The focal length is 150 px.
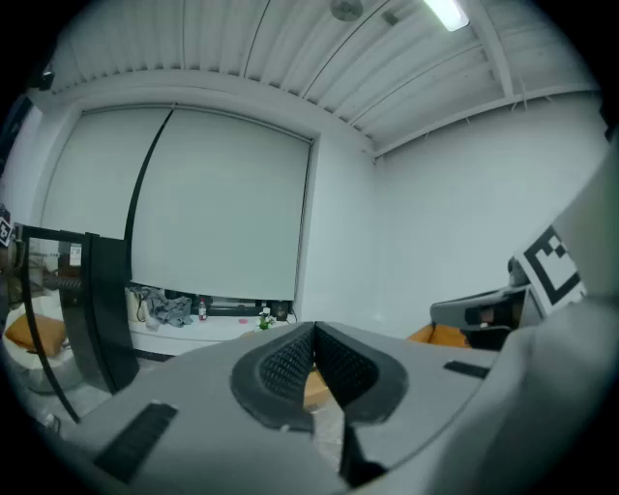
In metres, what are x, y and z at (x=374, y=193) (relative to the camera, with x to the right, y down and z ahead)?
(0.886, -0.762, 1.879)

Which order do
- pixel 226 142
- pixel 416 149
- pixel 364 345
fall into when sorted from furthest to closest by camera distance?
1. pixel 416 149
2. pixel 226 142
3. pixel 364 345

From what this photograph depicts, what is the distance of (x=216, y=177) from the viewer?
1.19 m

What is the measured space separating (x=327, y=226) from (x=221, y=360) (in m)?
1.50

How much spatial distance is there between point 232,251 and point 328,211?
1039mm

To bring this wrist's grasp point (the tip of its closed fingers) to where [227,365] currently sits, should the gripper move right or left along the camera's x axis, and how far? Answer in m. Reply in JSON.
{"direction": "left", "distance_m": 0.045}

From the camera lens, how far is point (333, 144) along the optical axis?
1.57 m

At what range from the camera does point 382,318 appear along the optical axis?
1.67 meters

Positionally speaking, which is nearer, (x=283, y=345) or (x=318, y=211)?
(x=283, y=345)

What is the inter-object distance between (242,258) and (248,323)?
628 mm

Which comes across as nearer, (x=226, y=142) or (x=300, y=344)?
(x=300, y=344)

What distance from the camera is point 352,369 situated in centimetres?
6.4

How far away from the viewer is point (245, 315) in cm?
139.4

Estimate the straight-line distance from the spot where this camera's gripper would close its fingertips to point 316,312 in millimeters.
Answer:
1466

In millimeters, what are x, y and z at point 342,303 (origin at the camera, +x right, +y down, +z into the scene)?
(361, 629, 1591)

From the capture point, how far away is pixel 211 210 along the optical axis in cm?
118.0

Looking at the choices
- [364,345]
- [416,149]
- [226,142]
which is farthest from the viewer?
[416,149]

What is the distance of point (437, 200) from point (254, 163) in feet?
6.47

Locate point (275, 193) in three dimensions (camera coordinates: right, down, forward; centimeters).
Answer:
(-37.3, -56.4, 143.5)

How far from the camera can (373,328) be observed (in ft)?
5.74

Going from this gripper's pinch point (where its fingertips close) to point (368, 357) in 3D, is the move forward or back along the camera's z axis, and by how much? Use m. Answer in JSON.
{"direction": "back", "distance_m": 0.053}

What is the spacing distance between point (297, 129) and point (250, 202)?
1084mm

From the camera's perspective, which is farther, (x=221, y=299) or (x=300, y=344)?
(x=221, y=299)

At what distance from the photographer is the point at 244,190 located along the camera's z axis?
4.276 feet

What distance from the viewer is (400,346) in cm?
6.2

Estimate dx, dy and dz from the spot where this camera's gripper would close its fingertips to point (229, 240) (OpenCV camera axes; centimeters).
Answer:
(-76.4, -12.8, 114.1)

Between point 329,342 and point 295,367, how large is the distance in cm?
2.7
